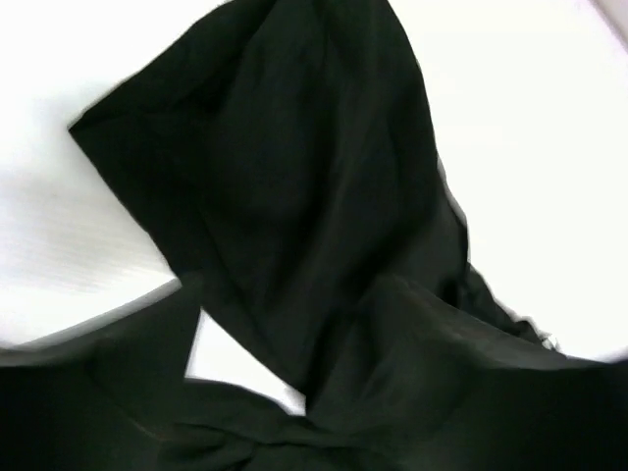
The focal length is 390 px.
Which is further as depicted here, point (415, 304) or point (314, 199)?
point (314, 199)

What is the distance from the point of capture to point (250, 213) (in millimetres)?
233

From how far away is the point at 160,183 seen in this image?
21.2 centimetres

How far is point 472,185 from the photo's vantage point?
33.1cm

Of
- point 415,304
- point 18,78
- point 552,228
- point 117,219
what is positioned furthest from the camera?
point 552,228

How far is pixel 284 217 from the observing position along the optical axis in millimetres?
241

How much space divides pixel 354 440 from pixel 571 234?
1.052ft

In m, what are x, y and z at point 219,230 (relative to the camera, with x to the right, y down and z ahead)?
(-0.055, -0.004, 0.233)

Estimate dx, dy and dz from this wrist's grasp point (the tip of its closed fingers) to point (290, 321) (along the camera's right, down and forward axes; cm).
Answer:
(-0.8, 4.3, 12.4)

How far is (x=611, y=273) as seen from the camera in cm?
49.3

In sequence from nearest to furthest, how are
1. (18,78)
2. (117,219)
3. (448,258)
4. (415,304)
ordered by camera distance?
(415,304), (18,78), (117,219), (448,258)

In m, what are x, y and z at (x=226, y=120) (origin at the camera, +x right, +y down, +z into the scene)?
(-0.044, -0.062, 0.202)

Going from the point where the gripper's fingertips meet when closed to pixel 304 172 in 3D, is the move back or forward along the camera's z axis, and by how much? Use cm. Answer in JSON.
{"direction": "forward", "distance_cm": 8.2}

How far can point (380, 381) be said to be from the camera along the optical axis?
30.2 centimetres

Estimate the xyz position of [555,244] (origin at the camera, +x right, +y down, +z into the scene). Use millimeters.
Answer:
(270, 9, 417)

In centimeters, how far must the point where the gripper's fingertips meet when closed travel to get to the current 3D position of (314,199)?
9.9

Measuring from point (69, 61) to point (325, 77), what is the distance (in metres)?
0.130

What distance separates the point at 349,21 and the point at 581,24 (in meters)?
0.226

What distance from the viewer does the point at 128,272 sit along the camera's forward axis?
0.799ft

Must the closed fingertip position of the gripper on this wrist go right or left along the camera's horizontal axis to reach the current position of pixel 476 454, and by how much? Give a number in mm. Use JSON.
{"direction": "right", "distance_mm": 37}

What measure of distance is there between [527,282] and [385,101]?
1.003 ft

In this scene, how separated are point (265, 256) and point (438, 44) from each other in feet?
0.614

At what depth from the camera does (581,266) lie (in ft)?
1.500

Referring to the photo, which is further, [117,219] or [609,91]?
[609,91]

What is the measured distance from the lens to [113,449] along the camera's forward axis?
3.30 inches

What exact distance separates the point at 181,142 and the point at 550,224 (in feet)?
1.238

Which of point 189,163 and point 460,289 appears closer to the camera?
point 189,163
